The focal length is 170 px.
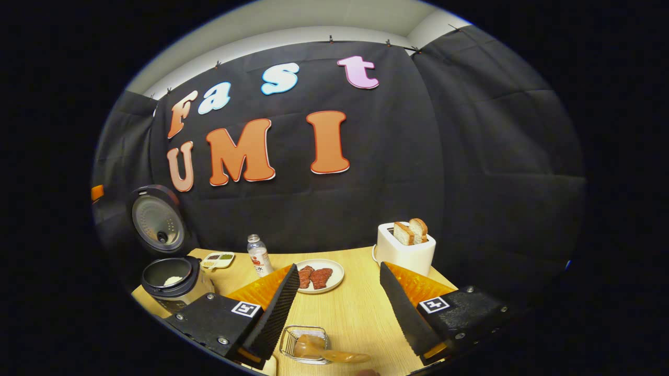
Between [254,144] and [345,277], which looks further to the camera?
[254,144]

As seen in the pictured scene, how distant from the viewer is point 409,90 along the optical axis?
0.64m

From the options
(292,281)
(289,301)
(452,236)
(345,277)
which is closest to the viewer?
(289,301)

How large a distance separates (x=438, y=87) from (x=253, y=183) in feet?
3.52

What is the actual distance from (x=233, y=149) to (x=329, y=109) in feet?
1.55

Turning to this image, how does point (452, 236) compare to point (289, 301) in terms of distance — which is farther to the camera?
point (452, 236)

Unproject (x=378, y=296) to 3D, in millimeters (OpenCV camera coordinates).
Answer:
(118, 331, 366)

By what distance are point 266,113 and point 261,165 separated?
268 millimetres

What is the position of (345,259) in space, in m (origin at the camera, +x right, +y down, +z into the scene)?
(0.038, 0.305, 0.611)

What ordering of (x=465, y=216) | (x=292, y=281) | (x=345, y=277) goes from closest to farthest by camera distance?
1. (x=292, y=281)
2. (x=345, y=277)
3. (x=465, y=216)

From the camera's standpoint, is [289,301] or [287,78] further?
[287,78]

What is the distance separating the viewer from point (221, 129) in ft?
2.01

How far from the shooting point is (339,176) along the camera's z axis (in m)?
0.69

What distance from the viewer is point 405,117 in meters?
0.66

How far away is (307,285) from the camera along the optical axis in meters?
0.45

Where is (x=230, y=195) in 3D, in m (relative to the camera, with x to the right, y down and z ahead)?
(-0.493, 0.020, 0.676)

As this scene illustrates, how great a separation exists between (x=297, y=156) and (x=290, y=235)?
40.1 centimetres

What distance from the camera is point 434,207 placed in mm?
741

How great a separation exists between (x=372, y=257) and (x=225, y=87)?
1.18 metres

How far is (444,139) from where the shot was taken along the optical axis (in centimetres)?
65.8

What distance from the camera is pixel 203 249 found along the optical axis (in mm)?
683

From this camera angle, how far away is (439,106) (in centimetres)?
62.4

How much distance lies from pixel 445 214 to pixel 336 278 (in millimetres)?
619
